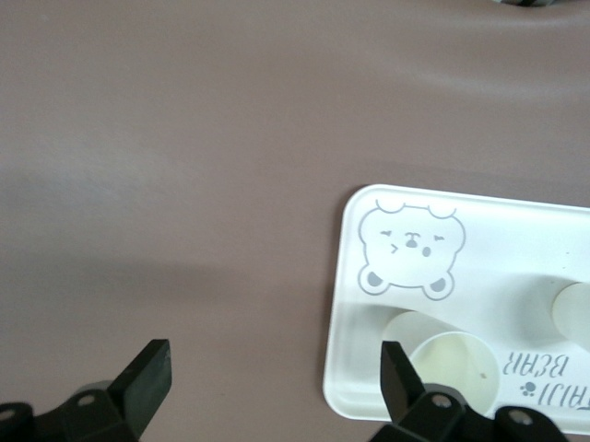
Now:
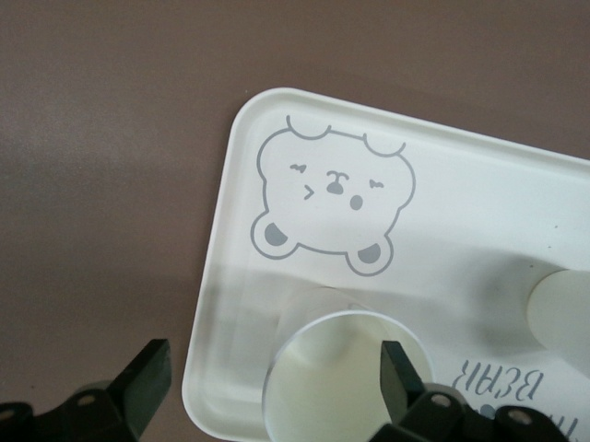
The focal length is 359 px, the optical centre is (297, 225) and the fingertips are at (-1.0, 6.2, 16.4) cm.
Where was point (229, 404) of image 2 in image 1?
[352, 395]
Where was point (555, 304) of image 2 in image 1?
[571, 309]
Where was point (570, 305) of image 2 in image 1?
[581, 309]
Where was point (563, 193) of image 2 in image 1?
[570, 230]
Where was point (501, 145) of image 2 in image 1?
[523, 204]
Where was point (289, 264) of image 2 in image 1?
[385, 297]
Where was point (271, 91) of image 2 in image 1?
[367, 188]
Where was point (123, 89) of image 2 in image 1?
[265, 193]
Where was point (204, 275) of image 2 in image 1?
[333, 311]
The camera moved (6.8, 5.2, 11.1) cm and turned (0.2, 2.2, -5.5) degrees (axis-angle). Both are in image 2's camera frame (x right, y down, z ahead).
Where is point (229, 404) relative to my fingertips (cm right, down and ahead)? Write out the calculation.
Match in image 1: (352, 395)
Lens distortion: small
With the camera's turn undone = (352, 395) rotated by (-0.2, -2.2, 5.5) degrees = (322, 400)
Shift in x = 322 - 229 = 93 px
Pixels from centre = 322 - 297 = 25 px
Depth = (focal length · move right - pixels from centre · move ahead) / shift = (359 · 6.8 - 25 · 11.1) / 93 = (2441.2 - 277.5) / 93 = 2163.7 / 93 = 23.3 cm
Right of the camera ≈ -4.5 cm
Down from the camera ≈ 11.8 cm
Offset = (right, down, depth) - fingertips = (-4.5, 11.8, 23.3) - (-1.0, 6.2, 16.4) = (-3.5, 5.6, 6.9) cm
Between the fingers? no
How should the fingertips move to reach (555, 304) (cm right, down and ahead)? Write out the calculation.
Match in image 1: (571, 309)
Lens distortion: small
With the camera's turn undone = (571, 309) rotated by (-0.2, -2.2, 5.5) degrees = (541, 333)
Shift in y = 333 - 304 = 29 px
Pixels from centre = 333 - 225 = 108 px
Depth = (focal length · move down - pixels from centre · move ahead) / shift = (359 · 5.2 - 108 · 11.1) / 29 = (1866.8 - 1198.8) / 29 = 668 / 29 = 23.0 cm
Right of the camera ≈ 16.7 cm
Down from the camera ≈ 5.2 cm
Offset = (right, down, depth) - fingertips = (16.7, 5.2, 23.0) - (-1.0, 6.2, 16.4) = (17.7, -1.0, 6.6) cm
Between the fingers? no
